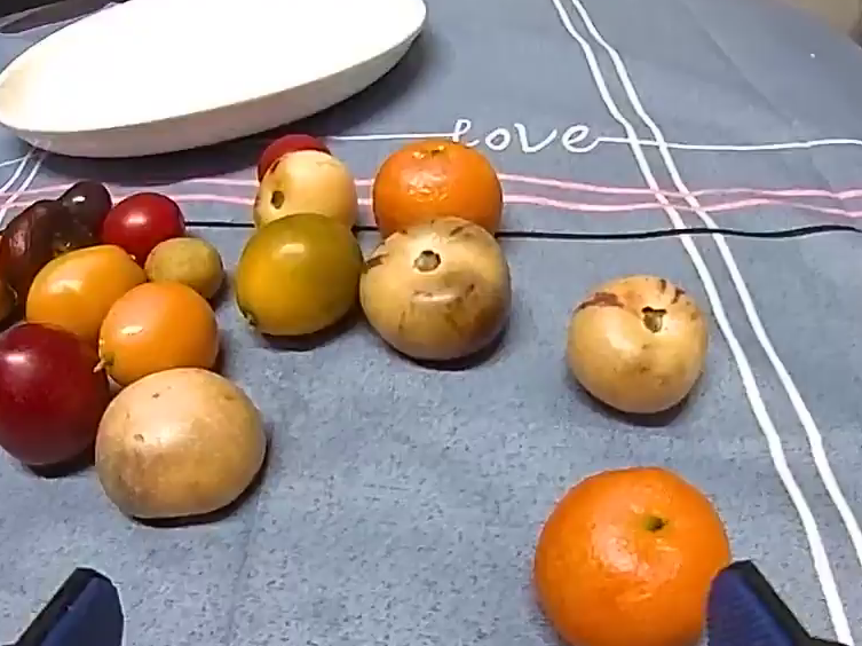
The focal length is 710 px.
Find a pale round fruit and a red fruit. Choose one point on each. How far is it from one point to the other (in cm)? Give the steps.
Pale round fruit: pixel (181, 442), depth ≈ 16.2 cm
Red fruit: pixel (40, 391), depth ≈ 17.2 cm
Gap in the image plane ≈ 4.7 cm
Depth gap = 17.2 − 16.2 = 1.0 cm
Distance = √(gap in the image plane² + depth gap²) = √(4.7² + 1.0²) = 4.8 cm
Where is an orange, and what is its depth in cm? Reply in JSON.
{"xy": [632, 551], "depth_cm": 13.1}
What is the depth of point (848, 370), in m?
0.198
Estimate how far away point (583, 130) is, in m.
0.304
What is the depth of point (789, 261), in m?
0.234
